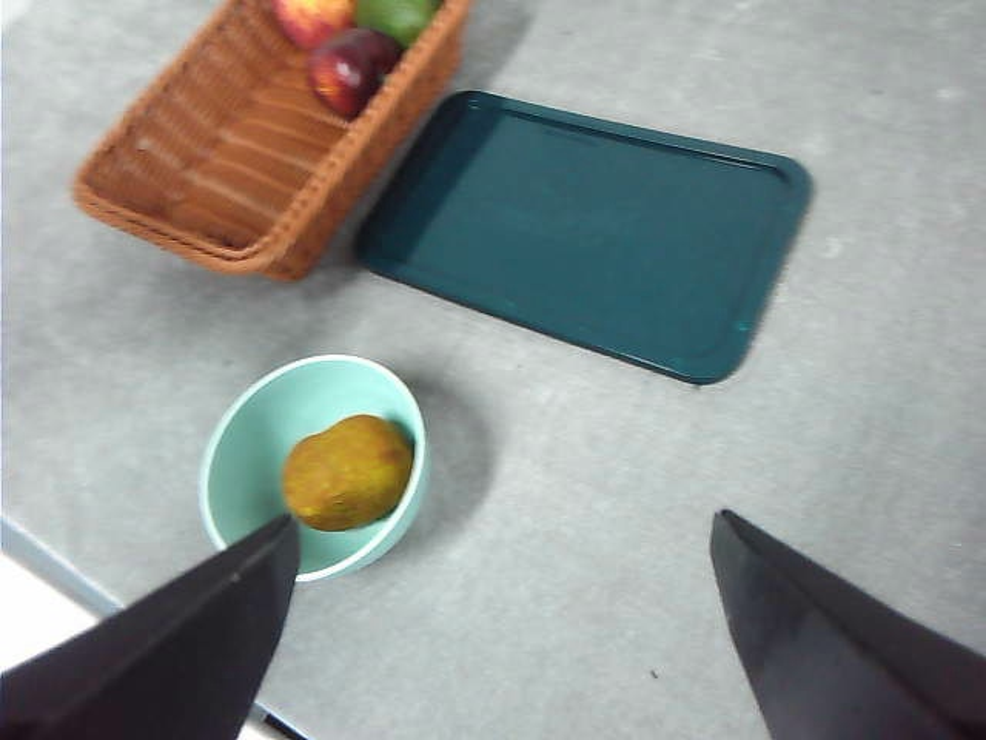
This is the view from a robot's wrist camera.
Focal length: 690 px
1. Please estimate how far the tray at (593, 224) lies ahead of the gripper tips along its pointing axis.
Options: 0.76 meters | 1.13 meters | 0.34 meters | 0.51 meters
0.34 meters
2. Which direction and how far sideways to align the fingertips with the tray at (593, 224)?
Options: 0.06 meters left | 0.06 meters right
0.06 meters right
